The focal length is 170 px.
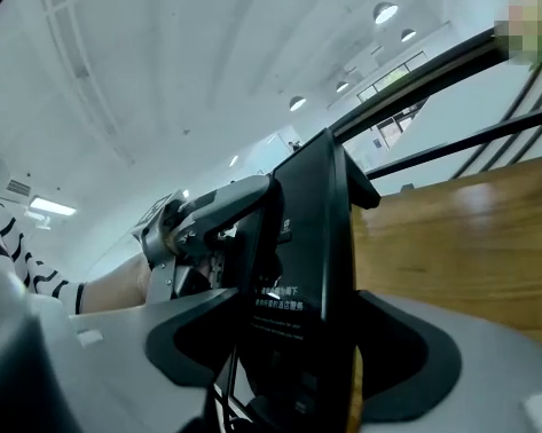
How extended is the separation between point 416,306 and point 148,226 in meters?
0.232

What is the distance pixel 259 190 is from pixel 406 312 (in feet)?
0.419

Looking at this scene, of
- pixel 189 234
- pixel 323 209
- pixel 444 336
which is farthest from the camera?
pixel 189 234

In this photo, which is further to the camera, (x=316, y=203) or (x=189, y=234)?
(x=189, y=234)

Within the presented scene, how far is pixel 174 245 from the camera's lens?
163mm

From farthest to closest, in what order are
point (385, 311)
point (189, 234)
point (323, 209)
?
point (189, 234), point (323, 209), point (385, 311)

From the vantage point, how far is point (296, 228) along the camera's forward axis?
0.382ft

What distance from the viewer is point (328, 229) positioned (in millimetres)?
100

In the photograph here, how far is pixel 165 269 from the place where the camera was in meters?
0.157

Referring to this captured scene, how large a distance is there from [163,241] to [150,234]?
21 mm

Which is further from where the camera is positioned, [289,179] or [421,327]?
[289,179]

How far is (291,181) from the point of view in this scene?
13.5cm

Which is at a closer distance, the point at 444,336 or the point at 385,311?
the point at 444,336

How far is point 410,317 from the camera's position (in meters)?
0.055

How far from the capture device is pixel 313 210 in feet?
0.365

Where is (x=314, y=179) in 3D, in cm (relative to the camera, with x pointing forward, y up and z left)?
(11.9, 2.7, -3.1)

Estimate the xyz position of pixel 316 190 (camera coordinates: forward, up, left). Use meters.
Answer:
(0.114, 0.018, -0.031)

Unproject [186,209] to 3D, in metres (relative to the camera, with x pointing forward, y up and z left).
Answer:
(0.178, 0.007, 0.089)

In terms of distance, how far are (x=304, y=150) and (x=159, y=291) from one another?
18.0cm

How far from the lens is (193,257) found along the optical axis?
0.174m

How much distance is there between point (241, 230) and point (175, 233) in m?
0.066

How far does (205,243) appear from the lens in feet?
0.540

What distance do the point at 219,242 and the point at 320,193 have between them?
0.367 ft
